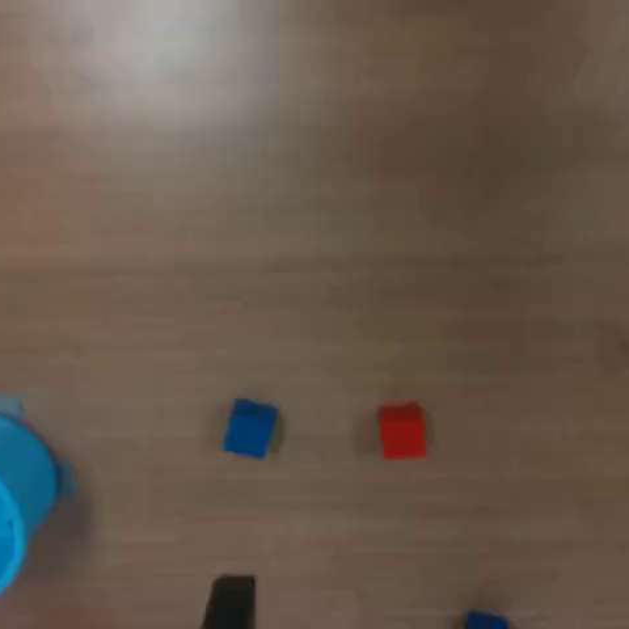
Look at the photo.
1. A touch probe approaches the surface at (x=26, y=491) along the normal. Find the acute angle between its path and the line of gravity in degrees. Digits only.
82
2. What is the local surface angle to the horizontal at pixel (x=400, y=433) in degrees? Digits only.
5
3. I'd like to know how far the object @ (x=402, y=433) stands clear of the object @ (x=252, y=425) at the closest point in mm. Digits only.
61
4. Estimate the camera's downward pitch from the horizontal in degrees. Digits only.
76
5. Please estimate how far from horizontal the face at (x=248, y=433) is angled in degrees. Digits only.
14
